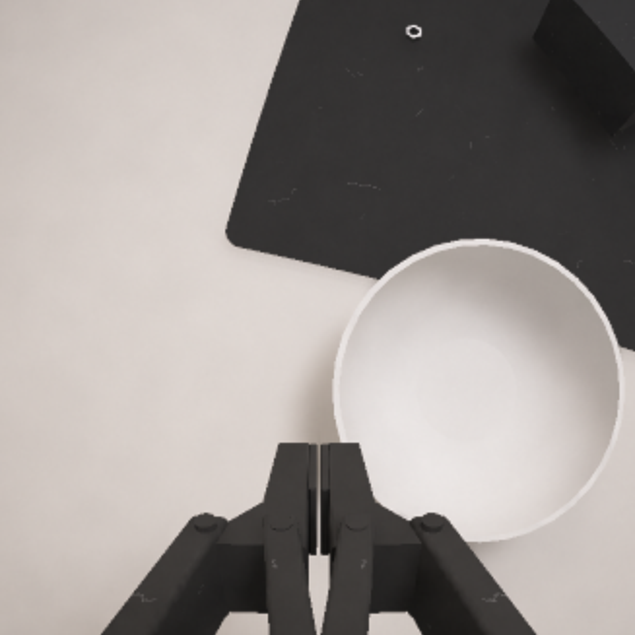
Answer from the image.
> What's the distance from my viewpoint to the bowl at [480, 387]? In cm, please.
30
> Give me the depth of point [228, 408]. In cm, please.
32
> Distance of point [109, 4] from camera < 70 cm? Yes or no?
Yes.
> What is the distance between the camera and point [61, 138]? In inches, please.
14
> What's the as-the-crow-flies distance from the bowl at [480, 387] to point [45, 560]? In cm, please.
30
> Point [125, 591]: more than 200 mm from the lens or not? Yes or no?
Yes.
